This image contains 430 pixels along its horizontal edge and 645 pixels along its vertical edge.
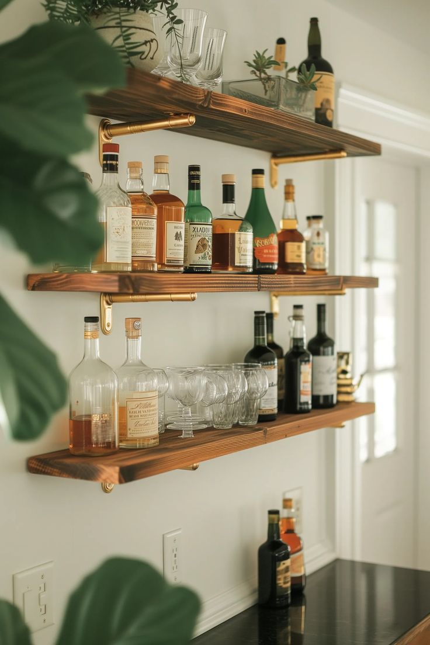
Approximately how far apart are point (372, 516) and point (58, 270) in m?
1.82

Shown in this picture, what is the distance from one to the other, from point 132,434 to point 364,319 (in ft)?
5.31

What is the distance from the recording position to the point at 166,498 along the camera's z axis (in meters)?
1.65

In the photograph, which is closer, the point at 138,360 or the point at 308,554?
the point at 138,360

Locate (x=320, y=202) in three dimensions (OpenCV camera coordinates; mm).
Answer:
(309, -352, 2209)

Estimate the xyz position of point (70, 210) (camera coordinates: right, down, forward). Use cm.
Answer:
(-8, -6, 43)

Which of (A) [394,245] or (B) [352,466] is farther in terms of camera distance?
(A) [394,245]

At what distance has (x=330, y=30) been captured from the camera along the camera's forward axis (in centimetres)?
223

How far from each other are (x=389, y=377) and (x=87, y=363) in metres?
1.83

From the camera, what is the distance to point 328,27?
2.21m

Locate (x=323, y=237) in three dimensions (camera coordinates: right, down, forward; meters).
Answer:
(0.28, -0.22, 1.94)

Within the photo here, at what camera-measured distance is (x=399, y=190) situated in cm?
293

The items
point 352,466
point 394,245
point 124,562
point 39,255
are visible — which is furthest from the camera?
point 394,245

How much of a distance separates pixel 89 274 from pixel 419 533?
225 cm

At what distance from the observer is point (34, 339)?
1.49 ft

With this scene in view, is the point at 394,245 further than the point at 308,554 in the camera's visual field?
Yes

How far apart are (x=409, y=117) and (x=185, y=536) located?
1.71 metres

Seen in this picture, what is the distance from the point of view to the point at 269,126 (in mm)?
1604

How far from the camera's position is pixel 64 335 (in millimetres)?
1390

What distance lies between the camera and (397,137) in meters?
2.59

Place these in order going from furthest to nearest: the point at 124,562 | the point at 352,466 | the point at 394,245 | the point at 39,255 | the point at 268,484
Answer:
the point at 394,245, the point at 352,466, the point at 268,484, the point at 124,562, the point at 39,255

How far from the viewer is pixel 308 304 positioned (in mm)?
2148

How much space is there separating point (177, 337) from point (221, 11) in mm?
780
